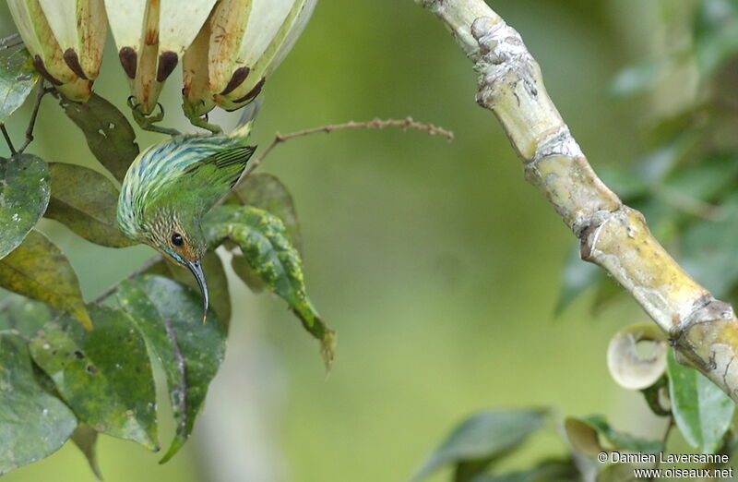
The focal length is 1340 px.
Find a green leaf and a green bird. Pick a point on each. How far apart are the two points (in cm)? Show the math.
Green leaf: pixel (176, 343), depth ≈ 47.9 cm
Green bird: pixel (180, 193), depth ≈ 45.4 cm
Difference across the image ≈ 5.3 cm
Depth difference = 47.9 − 45.4 = 2.5 cm
Straight-line distance = √(difference across the image² + depth difference²) = √(5.3² + 2.5²) = 5.9 cm
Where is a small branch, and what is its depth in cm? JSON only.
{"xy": [351, 125], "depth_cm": 48.9}
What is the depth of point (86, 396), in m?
0.466
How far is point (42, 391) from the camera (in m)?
0.465
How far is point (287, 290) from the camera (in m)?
0.467
